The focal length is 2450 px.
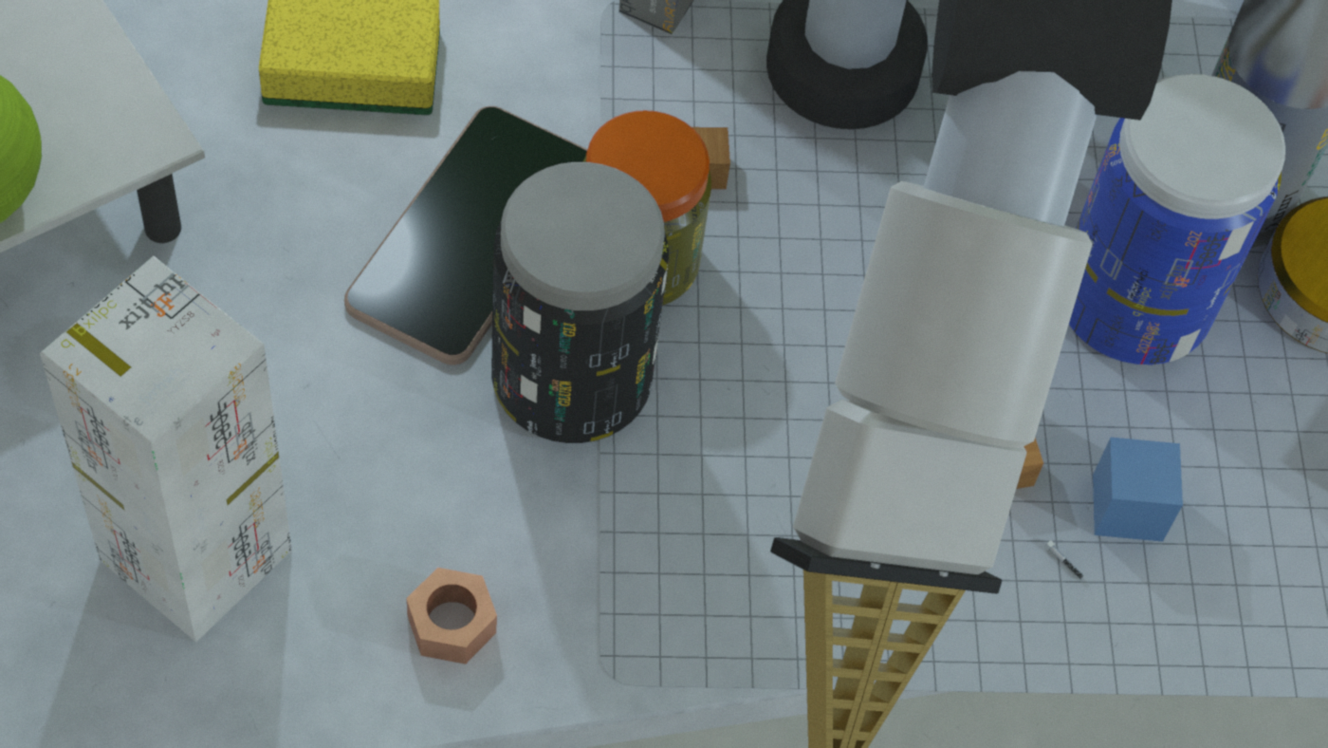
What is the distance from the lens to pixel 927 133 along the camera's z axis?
136.6 centimetres

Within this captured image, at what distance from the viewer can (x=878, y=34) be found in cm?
132.0

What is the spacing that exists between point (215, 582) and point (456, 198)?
10.53 inches

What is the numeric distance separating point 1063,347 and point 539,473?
0.289 metres

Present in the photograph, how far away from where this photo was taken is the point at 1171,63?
1404 mm

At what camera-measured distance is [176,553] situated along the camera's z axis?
1.100 metres

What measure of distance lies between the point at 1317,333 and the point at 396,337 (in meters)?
0.484

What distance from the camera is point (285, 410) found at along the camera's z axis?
1250 millimetres

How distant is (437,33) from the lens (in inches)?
53.33

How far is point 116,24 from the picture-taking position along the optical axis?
1.255 m

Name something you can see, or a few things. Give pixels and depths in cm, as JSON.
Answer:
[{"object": "nut", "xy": [448, 591], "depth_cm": 119.2}, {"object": "bolt", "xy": [1063, 559], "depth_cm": 123.3}]

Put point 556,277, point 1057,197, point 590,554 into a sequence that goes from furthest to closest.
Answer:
1. point 590,554
2. point 556,277
3. point 1057,197

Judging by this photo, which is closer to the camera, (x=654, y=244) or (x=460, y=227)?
(x=654, y=244)

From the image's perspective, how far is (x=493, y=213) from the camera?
131.0cm

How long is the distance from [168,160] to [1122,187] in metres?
0.469

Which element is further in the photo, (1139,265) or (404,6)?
(404,6)

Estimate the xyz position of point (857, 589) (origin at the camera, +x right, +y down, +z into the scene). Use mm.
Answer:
(96, 107, 1221)

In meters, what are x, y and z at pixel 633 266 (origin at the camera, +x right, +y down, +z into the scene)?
(-0.014, -0.050, 1.140)
